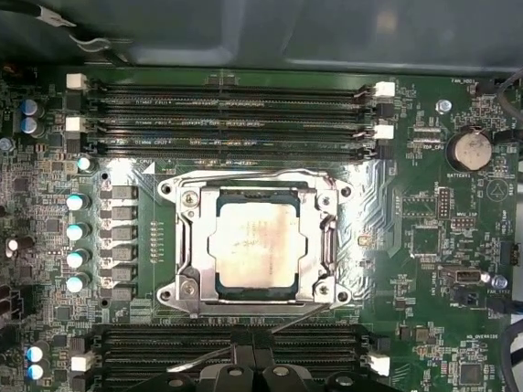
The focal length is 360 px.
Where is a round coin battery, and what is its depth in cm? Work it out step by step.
Location: (467, 150)
Edges: (468, 126), (468, 171)
Span in pixels = 171 - 126 = 45 px
Real span ≈ 2.4 cm
Distance from the camera = focal length · real span / span in pixels = 360 · 2.4 / 45 = 19.2 cm
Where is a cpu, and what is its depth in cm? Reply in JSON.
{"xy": [257, 248], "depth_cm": 18.5}
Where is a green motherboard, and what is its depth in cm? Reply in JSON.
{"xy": [413, 221], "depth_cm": 19.6}
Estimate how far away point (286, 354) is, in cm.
19.2
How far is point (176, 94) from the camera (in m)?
0.184
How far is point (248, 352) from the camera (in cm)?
13.8
